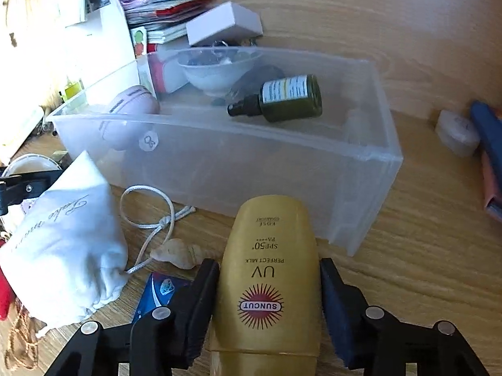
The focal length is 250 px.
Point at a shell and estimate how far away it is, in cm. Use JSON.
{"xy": [185, 255], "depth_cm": 14.1}
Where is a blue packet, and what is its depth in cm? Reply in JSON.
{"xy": [160, 288], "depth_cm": 12.7}
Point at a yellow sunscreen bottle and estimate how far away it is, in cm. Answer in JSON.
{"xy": [265, 324], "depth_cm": 8.4}
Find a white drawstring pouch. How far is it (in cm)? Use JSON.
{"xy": [63, 261], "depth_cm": 9.1}
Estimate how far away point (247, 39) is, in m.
0.277
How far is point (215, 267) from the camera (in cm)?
10.5
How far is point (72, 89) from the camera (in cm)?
27.9
